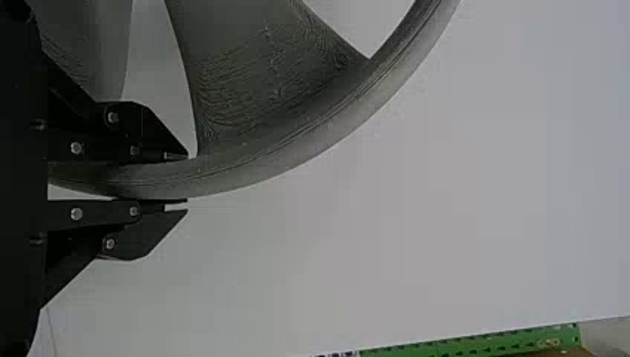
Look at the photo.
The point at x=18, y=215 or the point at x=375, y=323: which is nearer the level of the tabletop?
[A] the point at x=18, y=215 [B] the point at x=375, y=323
[B]
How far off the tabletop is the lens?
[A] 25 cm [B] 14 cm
[A]
